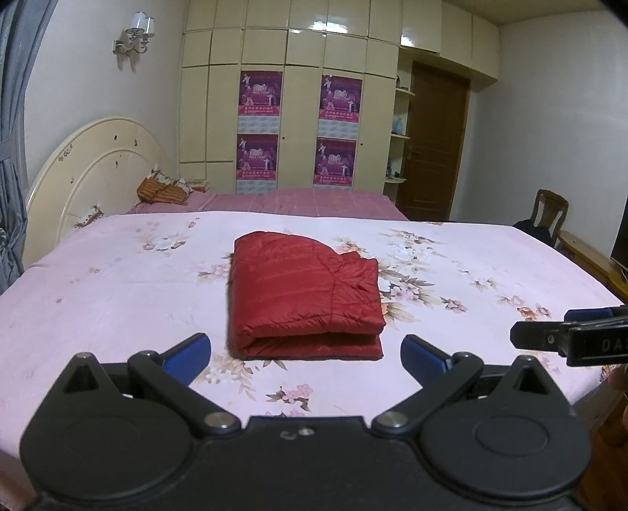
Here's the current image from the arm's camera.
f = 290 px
Can you estimate how far the point at (180, 215) is from the point at (310, 125), in m? Leave out the unit. -> 1.89
Find the distance between the point at (533, 167) and the point at (430, 88). Report lengths in m. Leave out the unit. -> 1.34
In this photo, does the point at (223, 172) lie less than 3.9 meters from the point the shot was taken from? -> yep
Find the real distance, not the image one, between the point at (451, 117) and the point at (223, 172). Report lengths in m. Leave out the unit. -> 2.45
Depth estimate for the point at (310, 125), please. Report lengths in m. Leave out the unit. -> 2.27
